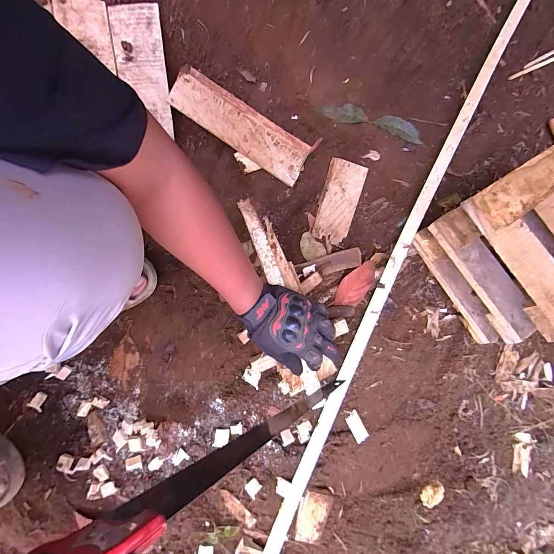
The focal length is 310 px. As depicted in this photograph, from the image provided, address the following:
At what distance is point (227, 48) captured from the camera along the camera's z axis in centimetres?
59.9

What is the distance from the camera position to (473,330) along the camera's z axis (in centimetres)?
57.3

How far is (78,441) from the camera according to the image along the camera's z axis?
552 millimetres

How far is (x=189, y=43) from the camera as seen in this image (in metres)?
0.599

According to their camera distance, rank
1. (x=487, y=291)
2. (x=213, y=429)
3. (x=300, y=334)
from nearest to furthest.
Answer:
(x=300, y=334) < (x=487, y=291) < (x=213, y=429)

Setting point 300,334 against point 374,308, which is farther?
point 374,308

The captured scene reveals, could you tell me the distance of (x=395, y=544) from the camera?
0.606 meters

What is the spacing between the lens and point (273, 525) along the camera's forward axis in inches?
22.14

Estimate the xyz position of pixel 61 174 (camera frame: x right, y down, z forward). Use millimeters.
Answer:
(-133, -63, 189)

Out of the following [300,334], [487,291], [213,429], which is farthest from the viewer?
[213,429]

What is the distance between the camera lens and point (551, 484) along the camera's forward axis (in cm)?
68.2

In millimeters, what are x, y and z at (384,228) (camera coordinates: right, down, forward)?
(223, -101, 638)

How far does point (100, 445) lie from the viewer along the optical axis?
550 millimetres

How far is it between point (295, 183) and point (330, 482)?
1.892ft

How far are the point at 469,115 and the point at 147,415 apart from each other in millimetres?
853

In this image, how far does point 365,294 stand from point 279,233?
0.679 feet

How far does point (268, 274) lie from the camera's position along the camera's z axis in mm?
507

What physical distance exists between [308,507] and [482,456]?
37.5 cm

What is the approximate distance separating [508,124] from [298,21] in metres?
0.500

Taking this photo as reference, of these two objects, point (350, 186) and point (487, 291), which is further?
point (350, 186)

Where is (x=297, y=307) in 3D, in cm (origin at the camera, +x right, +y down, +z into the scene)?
(3.2, 4.7, 47.1)

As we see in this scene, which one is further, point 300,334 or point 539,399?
point 539,399

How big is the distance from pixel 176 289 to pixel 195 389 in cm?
19.5
